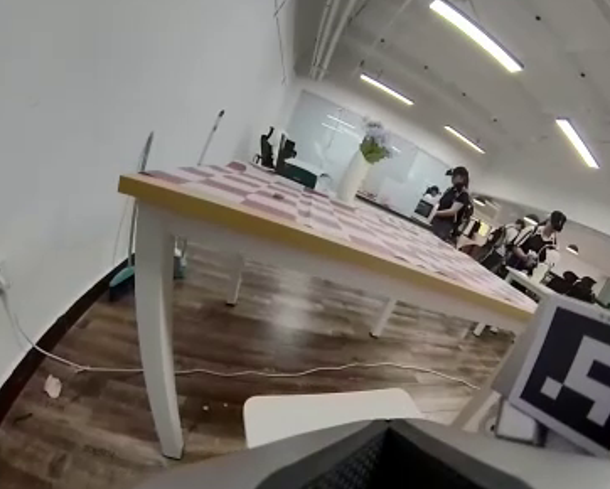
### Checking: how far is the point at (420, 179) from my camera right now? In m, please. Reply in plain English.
The point at (420, 179) appears at a camera distance of 4.592 meters.

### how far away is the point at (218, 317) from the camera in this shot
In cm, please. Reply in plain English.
The estimated depth of the point at (218, 317) from the camera is 125.8 centimeters.

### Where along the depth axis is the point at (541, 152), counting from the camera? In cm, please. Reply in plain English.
The depth of the point at (541, 152) is 354.3 centimeters.

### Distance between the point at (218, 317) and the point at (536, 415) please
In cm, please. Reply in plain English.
A straight line from the point at (218, 317) to the point at (536, 415) would be 133.8 centimeters long.

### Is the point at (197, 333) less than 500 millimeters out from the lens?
no

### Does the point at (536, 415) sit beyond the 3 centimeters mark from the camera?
yes

